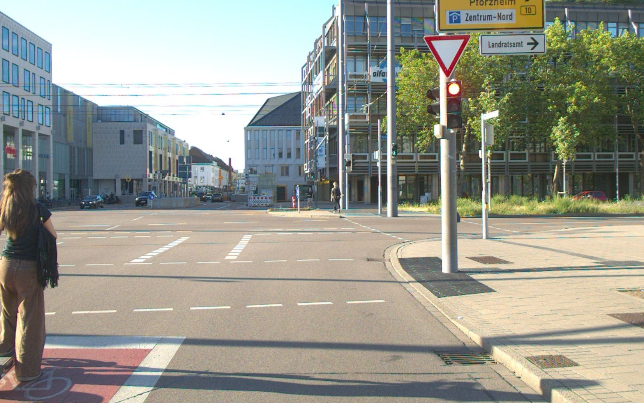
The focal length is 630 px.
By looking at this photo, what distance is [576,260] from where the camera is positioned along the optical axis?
1268cm

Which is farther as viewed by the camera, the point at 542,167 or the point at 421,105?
the point at 542,167

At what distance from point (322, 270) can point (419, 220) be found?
15.7 m

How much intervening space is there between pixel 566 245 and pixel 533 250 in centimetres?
167

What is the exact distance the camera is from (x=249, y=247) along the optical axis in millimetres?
15868

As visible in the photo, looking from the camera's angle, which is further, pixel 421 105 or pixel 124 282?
pixel 421 105

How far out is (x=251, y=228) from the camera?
2307cm

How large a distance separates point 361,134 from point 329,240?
163ft

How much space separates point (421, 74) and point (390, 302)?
171ft

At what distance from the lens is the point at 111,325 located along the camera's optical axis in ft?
22.7

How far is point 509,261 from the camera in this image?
508 inches

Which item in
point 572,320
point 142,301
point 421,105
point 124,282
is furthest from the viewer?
point 421,105

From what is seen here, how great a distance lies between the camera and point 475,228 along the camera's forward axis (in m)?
23.6

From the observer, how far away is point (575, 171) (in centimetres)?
7368

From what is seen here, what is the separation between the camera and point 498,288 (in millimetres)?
9131

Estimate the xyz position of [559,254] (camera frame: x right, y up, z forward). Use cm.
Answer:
(508, -109, 1353)

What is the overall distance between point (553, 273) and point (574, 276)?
1.70ft

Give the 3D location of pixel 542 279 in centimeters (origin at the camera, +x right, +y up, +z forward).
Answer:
(349, -117, 998)

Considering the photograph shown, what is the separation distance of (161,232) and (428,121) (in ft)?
145

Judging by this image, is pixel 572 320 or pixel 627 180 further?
pixel 627 180

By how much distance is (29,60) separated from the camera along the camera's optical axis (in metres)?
77.9

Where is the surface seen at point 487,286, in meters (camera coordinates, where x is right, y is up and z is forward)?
(2.48, -1.22, 9.52)

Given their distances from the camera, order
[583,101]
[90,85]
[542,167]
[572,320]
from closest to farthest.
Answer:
[572,320] < [90,85] < [583,101] < [542,167]
